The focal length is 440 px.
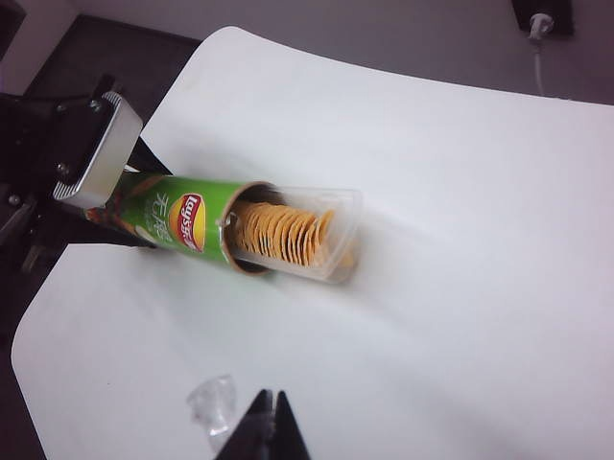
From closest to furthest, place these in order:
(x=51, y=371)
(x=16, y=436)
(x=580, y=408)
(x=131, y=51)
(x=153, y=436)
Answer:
(x=580, y=408) → (x=153, y=436) → (x=51, y=371) → (x=16, y=436) → (x=131, y=51)

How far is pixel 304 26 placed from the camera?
1.15 m

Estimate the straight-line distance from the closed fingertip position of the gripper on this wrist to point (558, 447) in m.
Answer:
0.18

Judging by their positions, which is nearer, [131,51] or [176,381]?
[176,381]

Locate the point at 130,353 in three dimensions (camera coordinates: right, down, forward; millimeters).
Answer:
(-163, 112, 393)

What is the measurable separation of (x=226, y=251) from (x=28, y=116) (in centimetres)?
16.8

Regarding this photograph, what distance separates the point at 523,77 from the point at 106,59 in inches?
86.52

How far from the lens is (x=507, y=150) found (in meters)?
0.28

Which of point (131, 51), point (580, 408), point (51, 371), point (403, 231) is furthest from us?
point (131, 51)

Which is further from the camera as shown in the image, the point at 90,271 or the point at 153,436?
the point at 90,271

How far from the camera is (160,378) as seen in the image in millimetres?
360

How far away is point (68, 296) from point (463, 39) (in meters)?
0.76

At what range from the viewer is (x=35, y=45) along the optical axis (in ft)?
8.22

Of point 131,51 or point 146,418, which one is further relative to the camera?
point 131,51

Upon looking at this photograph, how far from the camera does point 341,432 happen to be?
0.859ft

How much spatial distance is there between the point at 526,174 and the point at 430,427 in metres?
0.16

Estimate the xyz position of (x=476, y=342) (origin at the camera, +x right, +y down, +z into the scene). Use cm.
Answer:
(9.0, 6.3, 24.2)

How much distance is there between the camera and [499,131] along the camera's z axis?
28.3 cm

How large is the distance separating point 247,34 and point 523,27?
1.500 ft

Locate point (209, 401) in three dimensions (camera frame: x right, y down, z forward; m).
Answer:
(-0.074, 0.123, 0.313)

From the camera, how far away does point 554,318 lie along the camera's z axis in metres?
0.23

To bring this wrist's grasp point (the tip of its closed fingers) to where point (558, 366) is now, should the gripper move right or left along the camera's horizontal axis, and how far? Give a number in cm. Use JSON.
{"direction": "right", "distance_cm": 13.1}

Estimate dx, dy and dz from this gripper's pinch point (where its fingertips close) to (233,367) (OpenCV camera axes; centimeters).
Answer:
(-5.0, 6.6, 22.8)

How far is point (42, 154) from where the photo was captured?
0.30m

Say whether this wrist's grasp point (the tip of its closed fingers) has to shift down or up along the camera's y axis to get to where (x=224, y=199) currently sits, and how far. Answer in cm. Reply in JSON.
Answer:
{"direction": "up", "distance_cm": 5.7}

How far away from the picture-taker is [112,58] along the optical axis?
7.430 ft

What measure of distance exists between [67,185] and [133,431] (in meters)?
0.21
